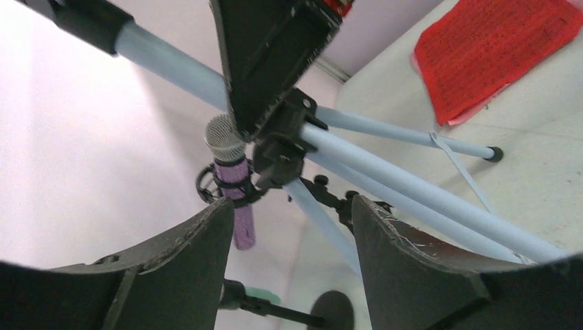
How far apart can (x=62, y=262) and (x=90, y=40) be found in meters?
0.502

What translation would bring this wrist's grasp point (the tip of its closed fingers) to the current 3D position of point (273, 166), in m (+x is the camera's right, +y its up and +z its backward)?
(-0.010, 0.017, -0.032)

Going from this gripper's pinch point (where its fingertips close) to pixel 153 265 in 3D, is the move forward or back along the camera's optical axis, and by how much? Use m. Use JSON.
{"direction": "back", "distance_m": 0.082}

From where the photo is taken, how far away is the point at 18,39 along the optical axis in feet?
1.836

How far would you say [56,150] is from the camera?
0.537 metres

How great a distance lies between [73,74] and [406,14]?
2.529ft

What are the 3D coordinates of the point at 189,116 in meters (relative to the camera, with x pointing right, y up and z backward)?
(-0.241, 0.115, -0.686)

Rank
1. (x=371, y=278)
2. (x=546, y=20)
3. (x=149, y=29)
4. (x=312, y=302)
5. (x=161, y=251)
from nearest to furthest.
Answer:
1. (x=161, y=251)
2. (x=371, y=278)
3. (x=546, y=20)
4. (x=312, y=302)
5. (x=149, y=29)

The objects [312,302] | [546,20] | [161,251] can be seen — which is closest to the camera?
[161,251]

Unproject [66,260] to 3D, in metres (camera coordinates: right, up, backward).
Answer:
(-0.385, -0.161, -0.496)

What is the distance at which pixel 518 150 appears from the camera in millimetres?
356

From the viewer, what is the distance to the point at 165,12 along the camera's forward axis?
0.713 meters

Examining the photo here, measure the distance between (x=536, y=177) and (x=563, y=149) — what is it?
0.037m

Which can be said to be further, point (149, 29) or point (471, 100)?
point (149, 29)

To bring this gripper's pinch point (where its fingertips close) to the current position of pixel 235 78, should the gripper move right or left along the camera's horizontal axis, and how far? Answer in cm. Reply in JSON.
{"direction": "left", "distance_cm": 2.9}

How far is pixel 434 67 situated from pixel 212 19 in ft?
1.843

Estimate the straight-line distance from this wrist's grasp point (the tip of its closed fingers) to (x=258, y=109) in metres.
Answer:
0.056

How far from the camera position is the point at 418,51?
2.105 feet

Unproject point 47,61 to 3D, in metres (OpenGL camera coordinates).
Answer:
(-0.482, 0.205, -0.574)

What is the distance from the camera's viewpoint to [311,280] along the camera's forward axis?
1.994 feet

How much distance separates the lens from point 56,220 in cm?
50.7

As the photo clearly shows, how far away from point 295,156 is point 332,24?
7.3 centimetres

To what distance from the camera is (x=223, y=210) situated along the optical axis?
0.131 metres

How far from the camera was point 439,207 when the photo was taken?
0.164m

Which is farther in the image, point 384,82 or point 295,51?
point 384,82

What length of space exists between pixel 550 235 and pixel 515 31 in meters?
0.318
